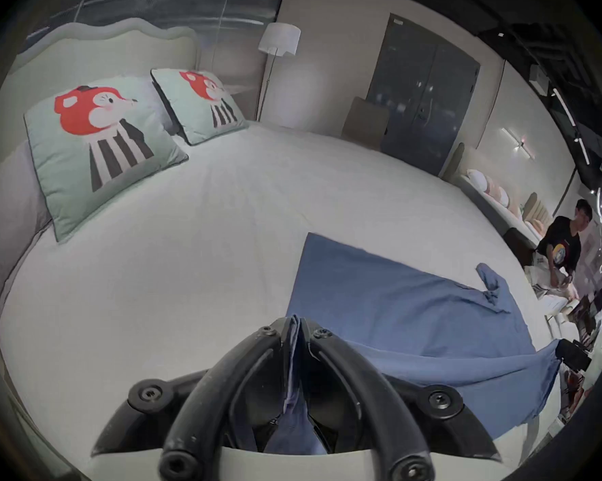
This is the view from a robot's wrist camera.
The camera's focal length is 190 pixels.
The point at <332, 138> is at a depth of 103 cm.
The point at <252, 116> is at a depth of 203 cm.
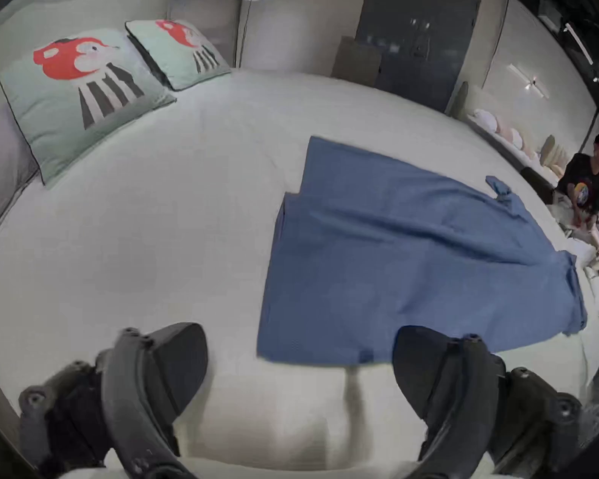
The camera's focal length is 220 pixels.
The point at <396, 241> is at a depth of 22 cm.
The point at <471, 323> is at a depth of 16 cm.
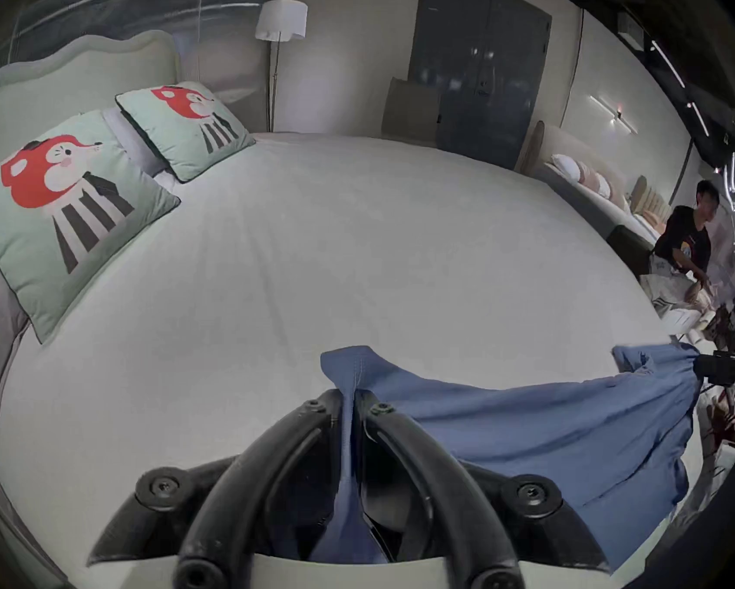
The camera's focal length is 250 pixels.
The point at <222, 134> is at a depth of 60 cm.
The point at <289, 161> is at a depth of 64 cm.
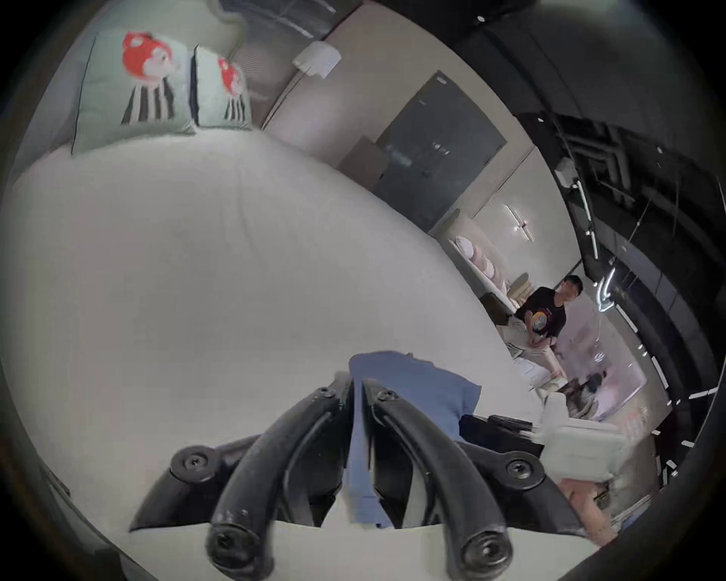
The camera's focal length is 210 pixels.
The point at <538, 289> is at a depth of 145 cm.
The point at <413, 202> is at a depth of 288 cm.
